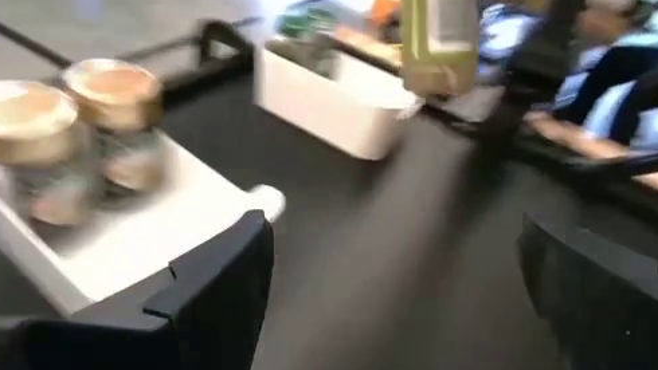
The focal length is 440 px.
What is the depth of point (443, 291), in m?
0.399
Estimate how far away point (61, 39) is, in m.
2.260
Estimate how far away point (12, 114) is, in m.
0.278
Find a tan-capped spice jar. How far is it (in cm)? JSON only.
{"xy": [18, 114], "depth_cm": 28.0}
